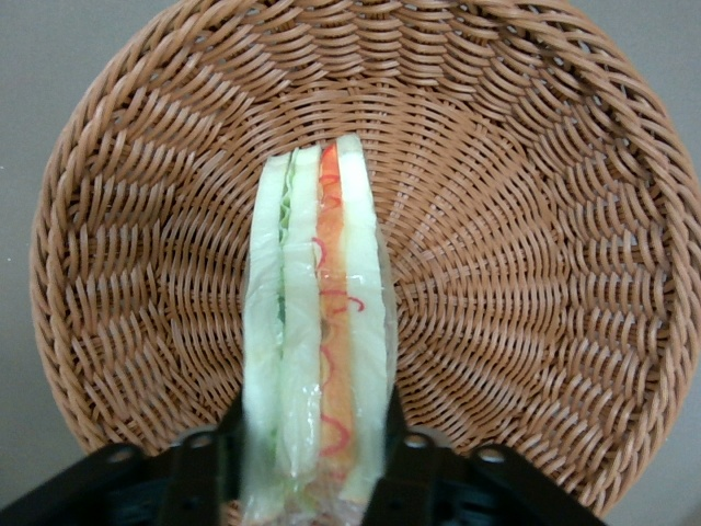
> Locate the basket floor with one point.
x=526, y=275
> What's the camera depth reading for the sandwich?
About 0.142 meters.
